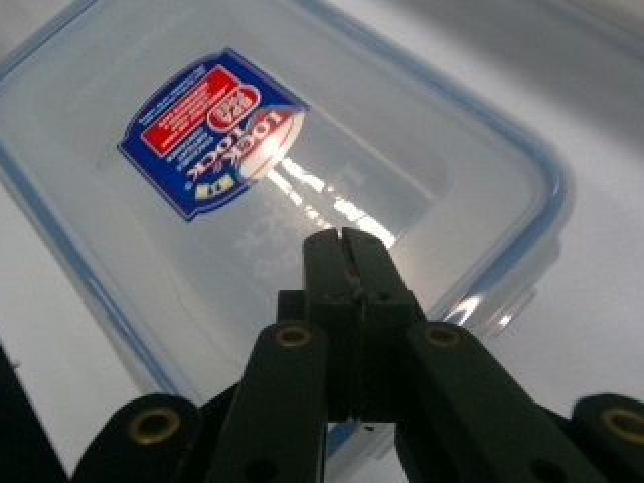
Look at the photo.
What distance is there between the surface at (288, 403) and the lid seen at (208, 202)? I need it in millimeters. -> Roughly 87 millimetres.
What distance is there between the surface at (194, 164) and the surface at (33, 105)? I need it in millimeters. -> Roughly 78 millimetres.
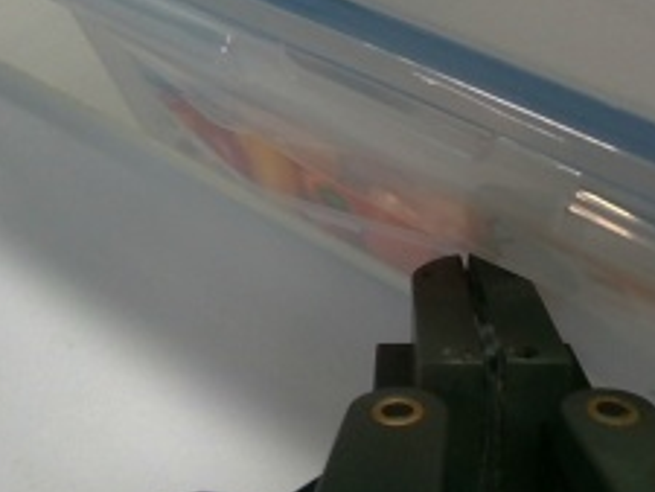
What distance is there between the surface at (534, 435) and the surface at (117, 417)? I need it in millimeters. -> Roughly 105 millimetres.
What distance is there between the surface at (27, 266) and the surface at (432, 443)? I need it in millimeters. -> Roughly 141 millimetres.
